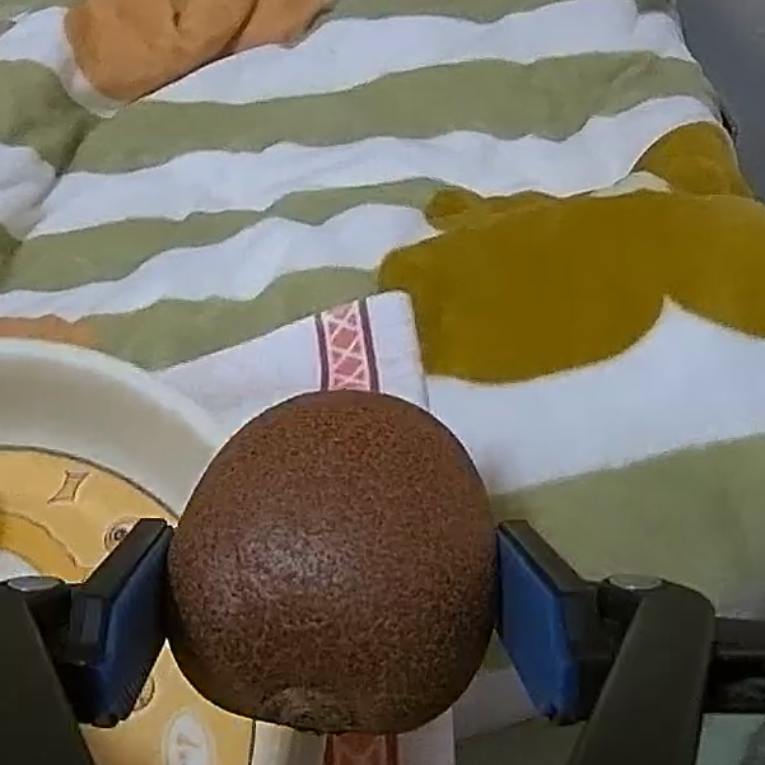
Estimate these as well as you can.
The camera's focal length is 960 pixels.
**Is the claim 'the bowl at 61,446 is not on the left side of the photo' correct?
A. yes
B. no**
B.

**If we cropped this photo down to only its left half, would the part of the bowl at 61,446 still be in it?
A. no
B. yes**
B.

